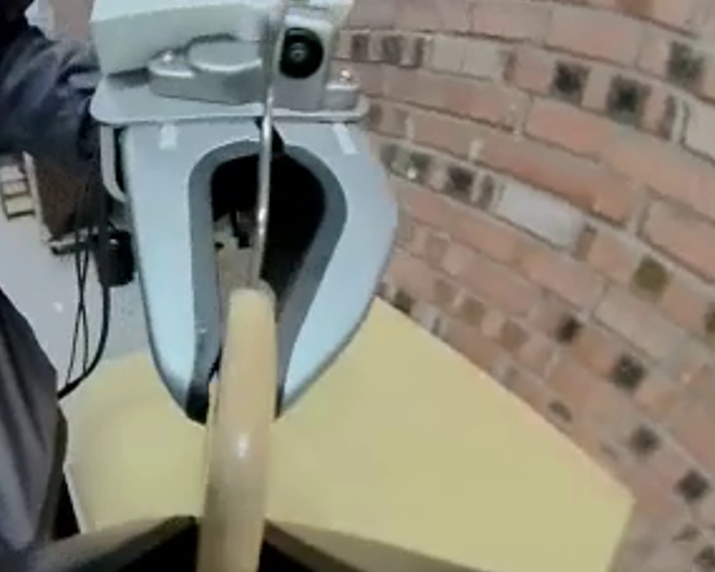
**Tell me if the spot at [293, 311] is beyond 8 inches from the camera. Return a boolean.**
false

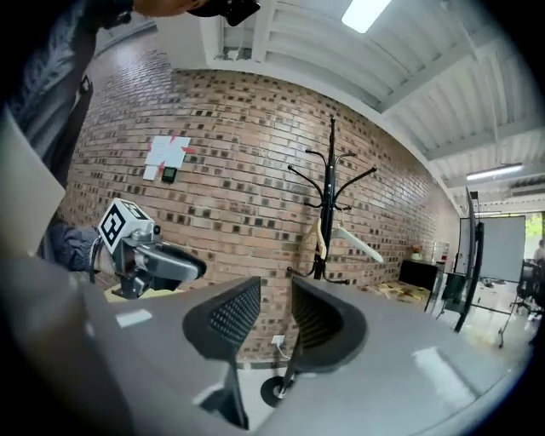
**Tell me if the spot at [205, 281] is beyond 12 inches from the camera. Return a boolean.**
true

